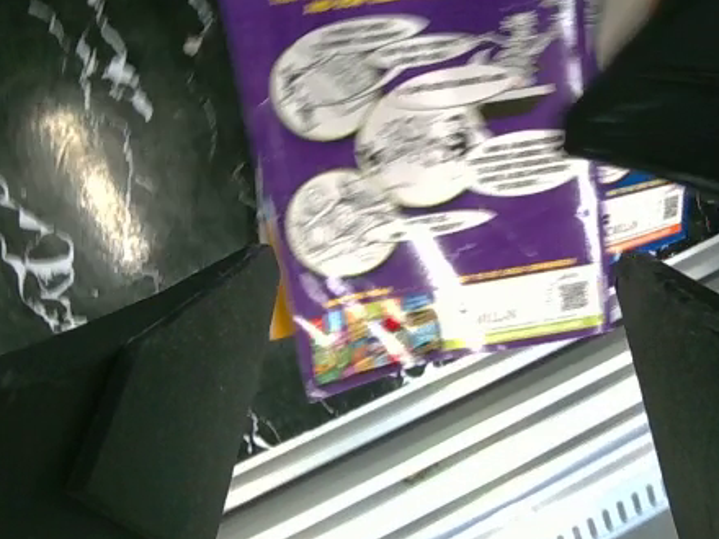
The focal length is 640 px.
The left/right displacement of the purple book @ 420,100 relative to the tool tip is 11 mm to the left.
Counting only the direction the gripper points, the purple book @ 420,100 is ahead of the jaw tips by 95 mm.
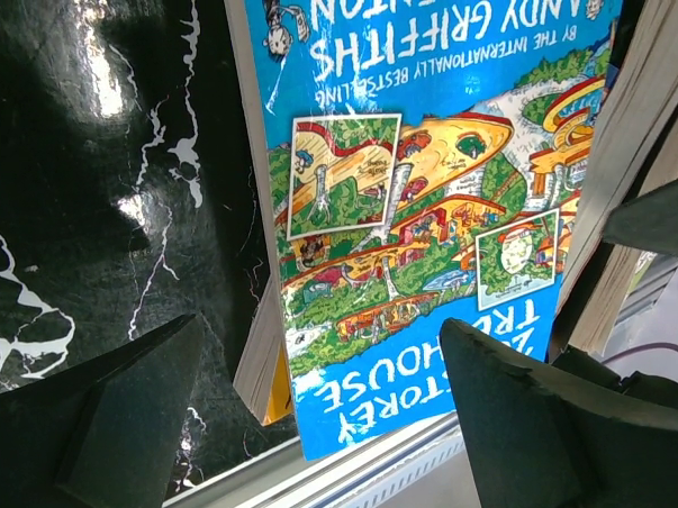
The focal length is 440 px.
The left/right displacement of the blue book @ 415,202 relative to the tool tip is 33 mm to the right.
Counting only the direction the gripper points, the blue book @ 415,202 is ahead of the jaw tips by 38 mm.
